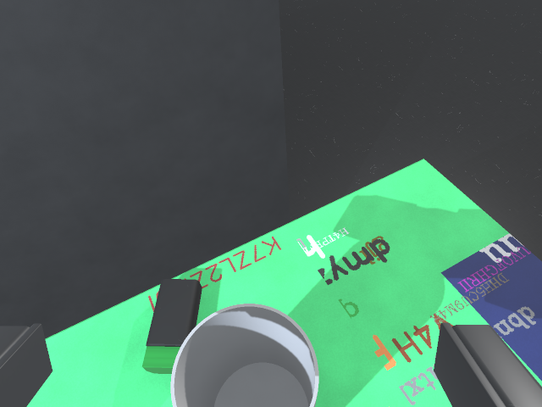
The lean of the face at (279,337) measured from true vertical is 1 deg.
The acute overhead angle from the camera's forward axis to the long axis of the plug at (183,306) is 7 deg.
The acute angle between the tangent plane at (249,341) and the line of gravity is 1 deg.
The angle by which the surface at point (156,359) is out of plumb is 90 deg.
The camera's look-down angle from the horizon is 51 deg.
